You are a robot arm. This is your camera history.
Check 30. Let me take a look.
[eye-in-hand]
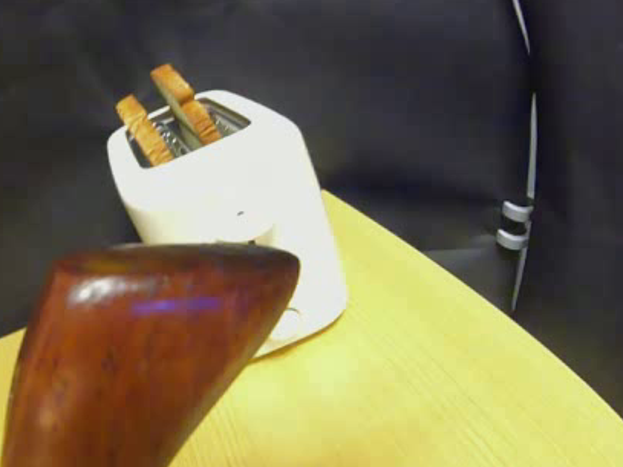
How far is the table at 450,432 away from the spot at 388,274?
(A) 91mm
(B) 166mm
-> B
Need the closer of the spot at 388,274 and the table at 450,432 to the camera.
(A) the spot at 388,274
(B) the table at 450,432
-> B
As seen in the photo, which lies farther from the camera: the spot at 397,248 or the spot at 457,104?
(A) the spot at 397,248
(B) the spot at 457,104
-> B
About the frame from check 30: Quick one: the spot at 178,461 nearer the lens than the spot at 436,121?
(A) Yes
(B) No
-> A
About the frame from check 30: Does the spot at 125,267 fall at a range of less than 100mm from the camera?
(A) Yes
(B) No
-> A
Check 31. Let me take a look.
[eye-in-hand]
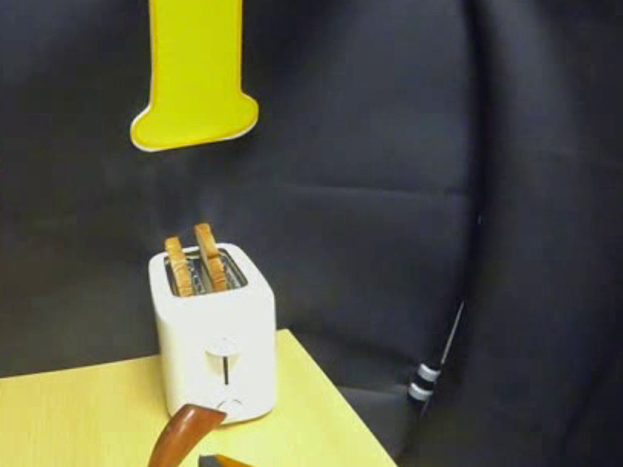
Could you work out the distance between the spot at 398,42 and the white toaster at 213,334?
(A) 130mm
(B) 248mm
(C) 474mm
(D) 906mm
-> C
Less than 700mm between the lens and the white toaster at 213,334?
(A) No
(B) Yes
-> B
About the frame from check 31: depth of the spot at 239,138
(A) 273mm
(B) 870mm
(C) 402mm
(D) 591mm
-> D
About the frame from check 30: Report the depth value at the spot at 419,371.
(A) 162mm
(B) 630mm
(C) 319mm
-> C
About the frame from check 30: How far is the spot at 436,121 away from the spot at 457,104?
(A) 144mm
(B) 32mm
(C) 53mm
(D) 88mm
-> B
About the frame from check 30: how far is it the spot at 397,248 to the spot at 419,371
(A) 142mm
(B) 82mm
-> A
